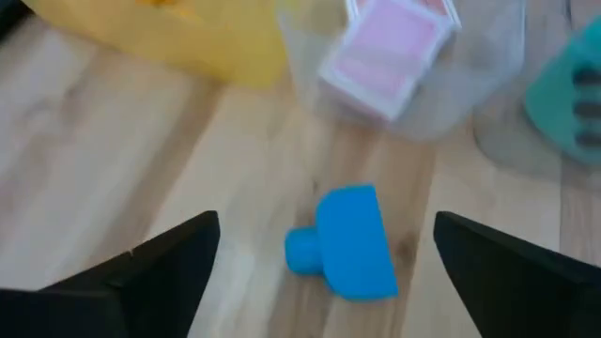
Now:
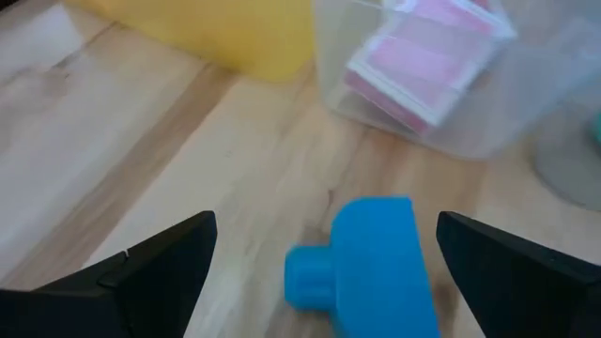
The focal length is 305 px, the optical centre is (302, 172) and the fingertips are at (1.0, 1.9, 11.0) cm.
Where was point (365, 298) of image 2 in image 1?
[344, 264]
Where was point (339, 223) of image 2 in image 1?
[323, 211]
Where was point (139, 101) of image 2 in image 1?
[148, 120]
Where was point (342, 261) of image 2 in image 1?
[326, 240]
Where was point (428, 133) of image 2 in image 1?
[390, 123]
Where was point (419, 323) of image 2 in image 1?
[381, 276]
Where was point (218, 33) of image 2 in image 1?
[206, 56]
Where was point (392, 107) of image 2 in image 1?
[358, 106]
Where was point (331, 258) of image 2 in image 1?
[318, 238]
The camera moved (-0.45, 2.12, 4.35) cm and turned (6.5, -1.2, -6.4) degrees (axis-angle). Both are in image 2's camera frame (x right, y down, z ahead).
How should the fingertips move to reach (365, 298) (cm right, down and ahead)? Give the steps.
Match in image 1: (344, 264)
Lens distortion: small
Without the rotation = (344, 264) rotated by (-6.5, 1.2, 6.4) degrees = (339, 308)
Disparity in x = 339 - 365 = -26 px
Pixels from centre = 339 - 302 = 37 px
Depth = (focal length * move right - pixels from centre * move ahead) / disparity = (305 * (-0.45) - 37 * 4.35) / (-26) = (-137.25 - 160.95) / (-26) = -298.2 / (-26) = 11.5 cm
Right of the camera = (x - centre x) * depth / focal length = (365 - 302) * 11.5 / 305 = 2.4 cm
Down from the camera = (y - centre y) * depth / focal length = (298 - 172) * 11.5 / 305 = 4.8 cm
From the fingertips = (right, down, depth) - fingertips = (2.4, 4.8, 11.5) - (1.0, 1.9, 11.0) = (1.4, 2.9, 0.5) cm
Between the fingers? no
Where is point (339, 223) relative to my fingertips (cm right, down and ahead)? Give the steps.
Match in image 1: (323, 211)
Lens distortion: small
Without the rotation = (323, 211) rotated by (-6.5, 1.2, 6.4) degrees = (323, 249)
Disparity in y = 249 - 223 = 26 px
Pixels from centre = 249 - 172 = 77 px
Depth = (focal length * move down - pixels from centre * move ahead) / disparity = (305 * 2.12 - 77 * 4.35) / 26 = (646.6 - 334.95) / 26 = 311.65 / 26 = 12.0 cm
Right of the camera = (x - centre x) * depth / focal length = (339 - 302) * 12.0 / 305 = 1.5 cm
Down from the camera = (y - centre y) * depth / focal length = (223 - 172) * 12.0 / 305 = 2.0 cm
From the fingertips = (right, down, depth) - fingertips = (1.5, 2.0, 12.0) - (1.0, 1.9, 11.0) = (0.5, 0.1, 1.0) cm
Between the fingers? maybe
